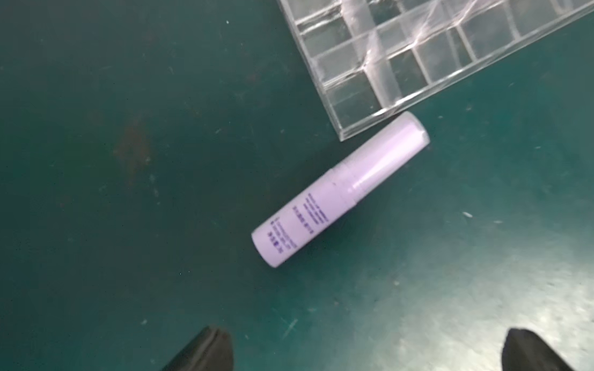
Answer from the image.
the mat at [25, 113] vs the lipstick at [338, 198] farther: mat
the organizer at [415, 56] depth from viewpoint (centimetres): 15
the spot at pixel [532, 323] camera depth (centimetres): 15
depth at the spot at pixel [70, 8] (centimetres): 17
